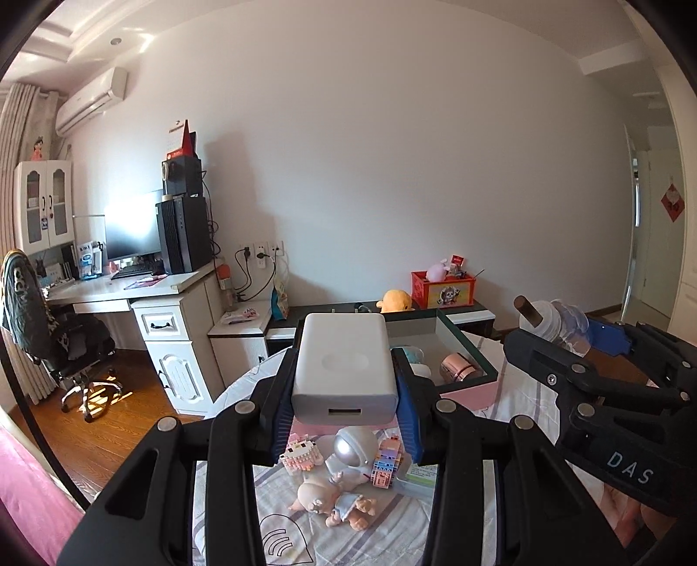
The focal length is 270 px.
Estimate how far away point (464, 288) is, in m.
1.365
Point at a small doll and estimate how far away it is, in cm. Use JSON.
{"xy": [318, 494], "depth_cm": 18.7}
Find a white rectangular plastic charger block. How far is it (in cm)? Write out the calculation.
Pixel: (344, 372)
Endpoints: (296, 369), (392, 369)
Size in pixels = 392 - 296 = 96 px
Actual size: about 3.7 cm
Distance from the camera = focal length * actual size / size in pixels = 270 * 3.7 / 96 = 10.4 cm
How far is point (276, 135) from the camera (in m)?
1.291
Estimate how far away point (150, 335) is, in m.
0.992
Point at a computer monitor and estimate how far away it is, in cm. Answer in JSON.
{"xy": [129, 217], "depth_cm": 119.0}
